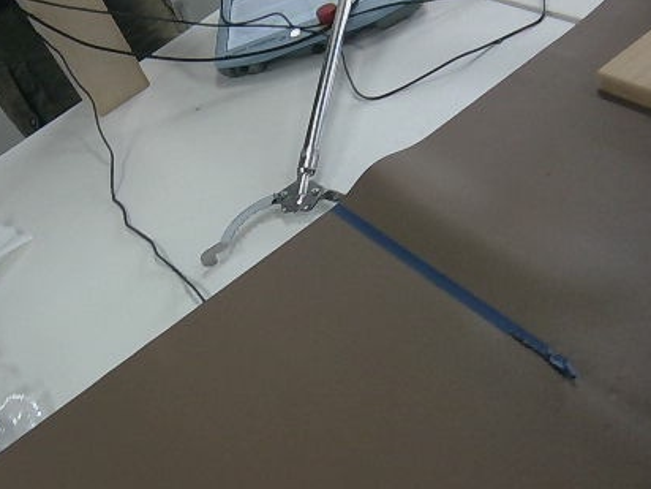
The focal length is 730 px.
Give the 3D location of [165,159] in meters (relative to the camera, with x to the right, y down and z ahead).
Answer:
(-0.190, -0.101, 0.867)

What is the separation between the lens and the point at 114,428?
508mm

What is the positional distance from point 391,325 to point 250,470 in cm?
13.4

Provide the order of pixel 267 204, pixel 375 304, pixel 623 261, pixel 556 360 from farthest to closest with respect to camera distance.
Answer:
pixel 267 204 > pixel 375 304 > pixel 623 261 > pixel 556 360

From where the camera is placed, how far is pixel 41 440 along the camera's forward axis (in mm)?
520

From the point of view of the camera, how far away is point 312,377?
48.9 cm

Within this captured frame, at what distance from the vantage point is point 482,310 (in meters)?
0.485

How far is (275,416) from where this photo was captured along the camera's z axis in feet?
1.569

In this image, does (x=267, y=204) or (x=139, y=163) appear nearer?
(x=267, y=204)

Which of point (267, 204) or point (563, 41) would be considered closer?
point (563, 41)

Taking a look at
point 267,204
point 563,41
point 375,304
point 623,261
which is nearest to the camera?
point 623,261

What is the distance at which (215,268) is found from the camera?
0.704m

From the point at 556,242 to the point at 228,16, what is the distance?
63.9 centimetres

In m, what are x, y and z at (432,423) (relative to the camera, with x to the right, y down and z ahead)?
(0.064, 0.108, 0.445)

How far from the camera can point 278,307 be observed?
1.756 ft

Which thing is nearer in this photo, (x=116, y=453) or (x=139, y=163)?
(x=116, y=453)

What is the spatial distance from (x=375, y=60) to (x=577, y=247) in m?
0.434

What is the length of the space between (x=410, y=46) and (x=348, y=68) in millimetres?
72

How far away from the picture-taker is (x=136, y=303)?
0.721m

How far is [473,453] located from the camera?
1.399 feet

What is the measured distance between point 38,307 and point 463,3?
0.586m

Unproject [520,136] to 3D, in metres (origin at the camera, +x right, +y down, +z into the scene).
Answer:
(0.145, -0.080, 0.572)

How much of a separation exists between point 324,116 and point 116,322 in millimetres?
296
